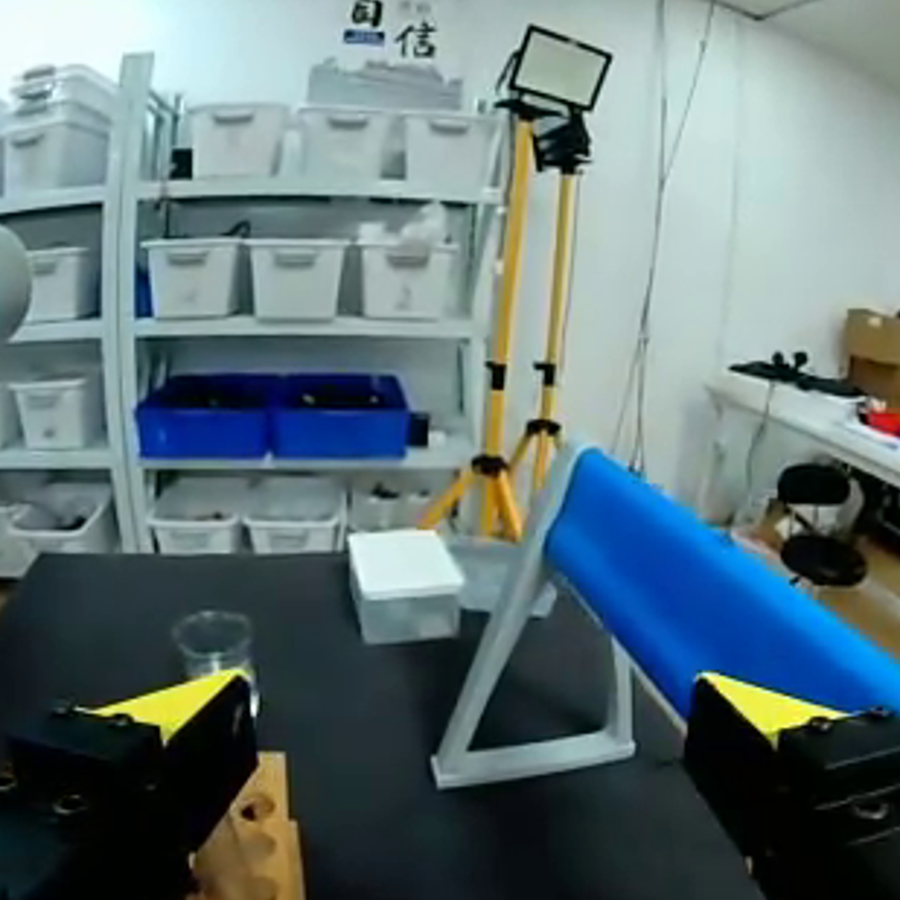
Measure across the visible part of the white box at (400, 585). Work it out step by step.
True size ≈ 11.0 cm
Opposite edges: (354, 591), (464, 578)
Apparent size = √((464 − 354)² + (591 − 578)²) = 111 px
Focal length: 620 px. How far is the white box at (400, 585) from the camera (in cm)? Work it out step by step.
Distance from the camera = focal length × true size ÷ apparent size = 620 × 11.0 ÷ 111 = 61.4 cm
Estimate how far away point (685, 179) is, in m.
2.442
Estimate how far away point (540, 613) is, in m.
0.650
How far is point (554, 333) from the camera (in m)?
2.055
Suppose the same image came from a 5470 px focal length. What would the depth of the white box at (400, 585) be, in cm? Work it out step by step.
Distance from the camera = focal length × true size ÷ apparent size = 5470 × 11.0 ÷ 111 = 542.1 cm
